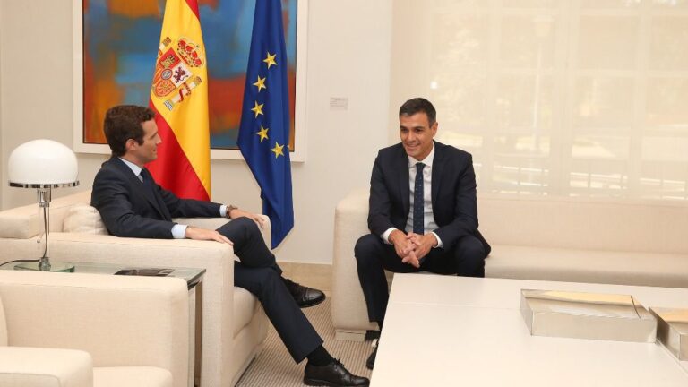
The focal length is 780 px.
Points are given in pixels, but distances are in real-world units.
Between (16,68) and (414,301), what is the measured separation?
12.9 feet

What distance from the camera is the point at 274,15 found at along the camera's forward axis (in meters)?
4.79

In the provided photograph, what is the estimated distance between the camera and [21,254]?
10.1 ft

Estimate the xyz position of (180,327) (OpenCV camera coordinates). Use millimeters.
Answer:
(-526, 431, 2514)

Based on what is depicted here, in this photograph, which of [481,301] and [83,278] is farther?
[481,301]

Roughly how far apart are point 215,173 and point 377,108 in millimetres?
1231

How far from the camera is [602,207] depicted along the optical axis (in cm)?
462

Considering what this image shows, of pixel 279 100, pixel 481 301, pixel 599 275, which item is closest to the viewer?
pixel 481 301

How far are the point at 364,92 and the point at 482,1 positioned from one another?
1.01 m

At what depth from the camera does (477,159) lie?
541 cm

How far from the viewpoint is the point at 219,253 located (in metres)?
2.99

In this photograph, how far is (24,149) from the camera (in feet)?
9.08

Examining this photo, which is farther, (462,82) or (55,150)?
(462,82)

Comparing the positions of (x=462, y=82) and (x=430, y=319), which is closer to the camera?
(x=430, y=319)

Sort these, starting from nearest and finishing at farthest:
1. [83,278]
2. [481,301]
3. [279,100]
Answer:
[83,278], [481,301], [279,100]

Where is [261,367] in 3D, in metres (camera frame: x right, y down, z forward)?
(-0.39, 0.82, 3.70)

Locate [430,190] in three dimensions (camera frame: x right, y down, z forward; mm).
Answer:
(457, -17, 4133)

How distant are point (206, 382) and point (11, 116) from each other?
11.3 ft

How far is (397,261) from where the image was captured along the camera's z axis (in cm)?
398

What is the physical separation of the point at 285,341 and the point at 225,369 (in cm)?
35

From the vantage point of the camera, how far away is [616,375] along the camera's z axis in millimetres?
2152

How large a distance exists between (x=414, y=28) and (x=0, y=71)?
2968 mm

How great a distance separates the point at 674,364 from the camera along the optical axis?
2.28 meters
